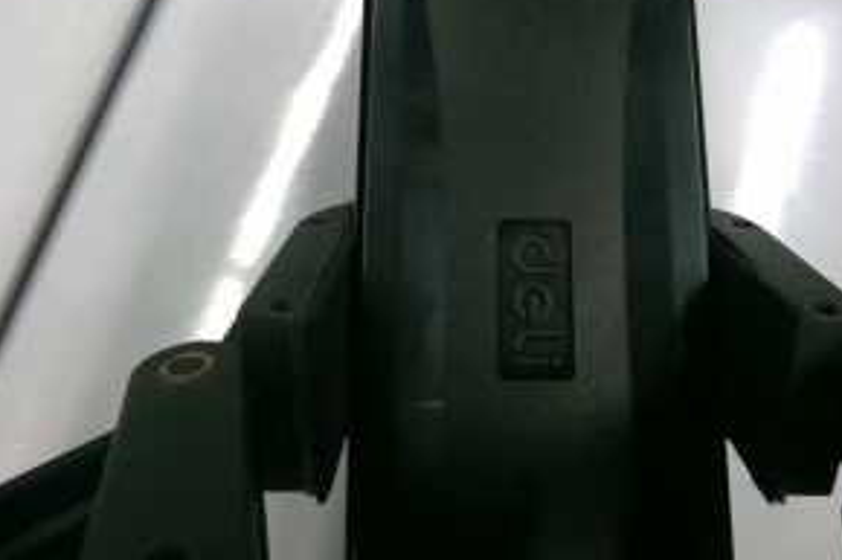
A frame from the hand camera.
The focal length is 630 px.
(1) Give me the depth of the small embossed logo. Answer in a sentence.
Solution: Relative to the camera, the small embossed logo sits at a depth of 0.078 m.
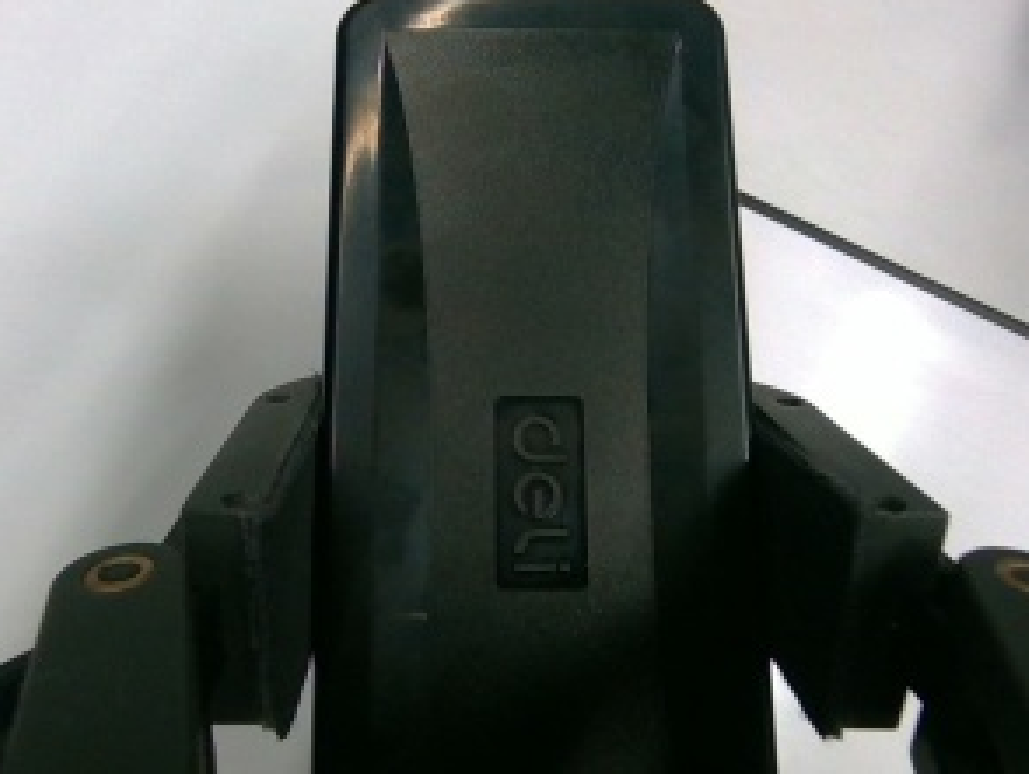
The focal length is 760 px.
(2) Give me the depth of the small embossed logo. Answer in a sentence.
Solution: Relative to the camera, the small embossed logo sits at a depth of 0.079 m.
